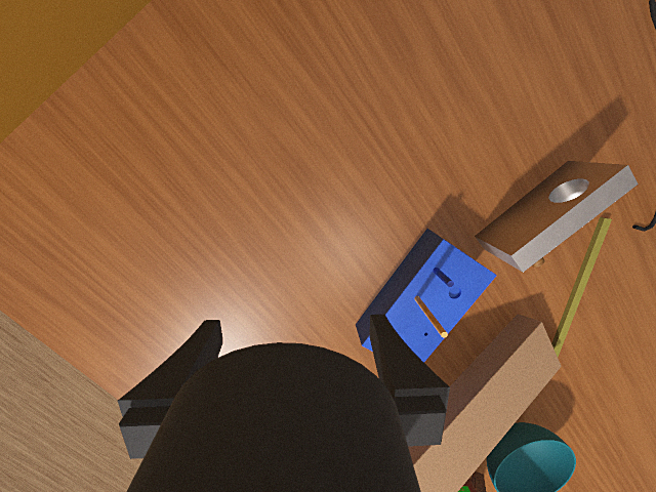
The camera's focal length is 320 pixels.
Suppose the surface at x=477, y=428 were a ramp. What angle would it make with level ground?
Approximately 21 degrees
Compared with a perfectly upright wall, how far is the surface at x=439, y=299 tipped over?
Approximately 90 degrees
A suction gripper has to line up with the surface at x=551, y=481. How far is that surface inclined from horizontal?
Approximately 83 degrees
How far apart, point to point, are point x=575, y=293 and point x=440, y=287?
Approximately 195 mm
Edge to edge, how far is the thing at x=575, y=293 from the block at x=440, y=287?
Approximately 133 mm
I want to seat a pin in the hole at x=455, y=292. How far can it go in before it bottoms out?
Approximately 4 mm
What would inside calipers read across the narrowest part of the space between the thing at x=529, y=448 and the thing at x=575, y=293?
Approximately 75 mm
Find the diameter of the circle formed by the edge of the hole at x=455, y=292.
Approximately 14 mm
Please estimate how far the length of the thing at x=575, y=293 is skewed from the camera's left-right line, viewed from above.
Approximately 83 degrees
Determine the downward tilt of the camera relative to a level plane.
Approximately 71 degrees
